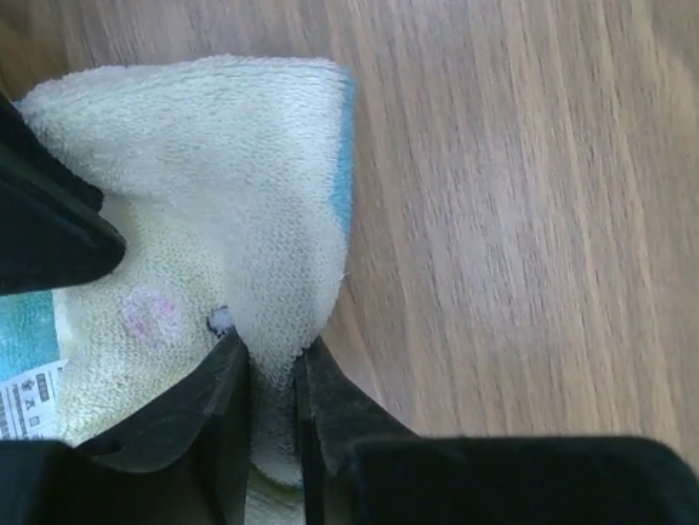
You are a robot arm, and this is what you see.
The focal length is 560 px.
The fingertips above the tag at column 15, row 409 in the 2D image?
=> Yes.
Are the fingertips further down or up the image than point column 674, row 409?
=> Up.
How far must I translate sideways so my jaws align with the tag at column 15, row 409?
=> Left 73 mm.
